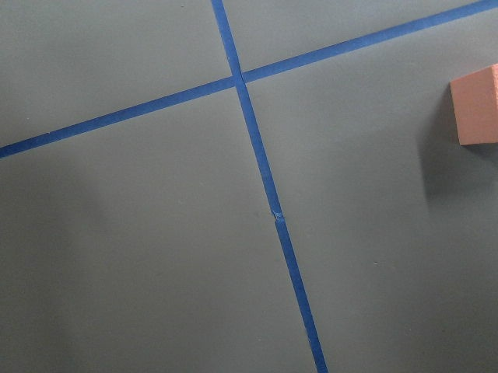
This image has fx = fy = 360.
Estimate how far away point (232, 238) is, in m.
0.348
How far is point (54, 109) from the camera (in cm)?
34.4
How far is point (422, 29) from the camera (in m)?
0.324
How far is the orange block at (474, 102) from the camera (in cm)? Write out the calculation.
Physical size ≈ 5.8 cm
Endpoints: (474, 72), (474, 143)
Size in the image = 143 - 72 = 71 px
Distance from the camera = focal length × physical size / size in the image = 360 × 5.8 / 71 = 29.4 cm
